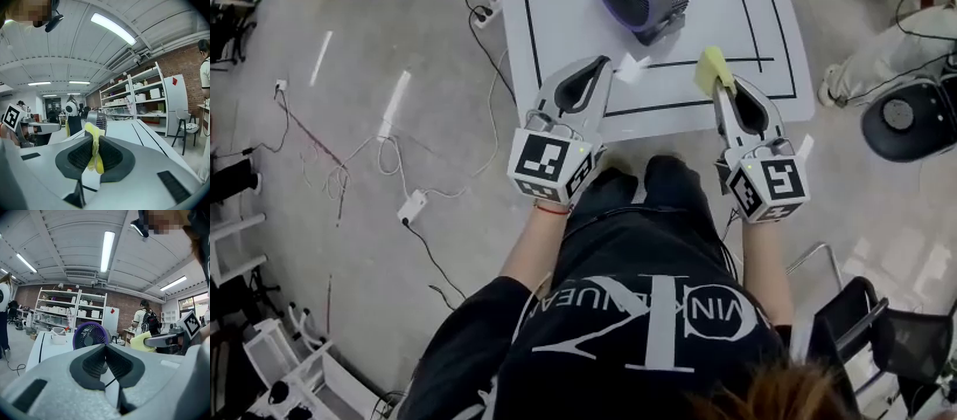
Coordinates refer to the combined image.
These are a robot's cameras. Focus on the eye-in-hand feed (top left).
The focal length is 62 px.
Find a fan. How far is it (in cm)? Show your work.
Position in the image: (97, 120)
Endpoints: (88, 113), (106, 125)
Size in pixels = sqrt((106 - 88)**2 + (125 - 113)**2) = 22 px
True size ~ 8.8 cm
Distance = focal length * true size / size in pixels = 62 * 8.8 / 22 = 24.8 cm
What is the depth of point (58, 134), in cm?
233.3
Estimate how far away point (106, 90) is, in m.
3.23
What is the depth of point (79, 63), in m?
2.08
